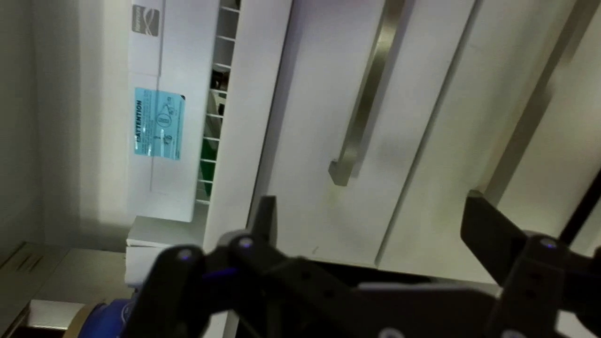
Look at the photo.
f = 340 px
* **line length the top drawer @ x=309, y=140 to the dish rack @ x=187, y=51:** 216 millimetres
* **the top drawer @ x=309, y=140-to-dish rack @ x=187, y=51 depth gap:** 100 millimetres
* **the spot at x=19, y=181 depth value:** 835 millimetres
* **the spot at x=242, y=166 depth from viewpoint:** 309 millimetres
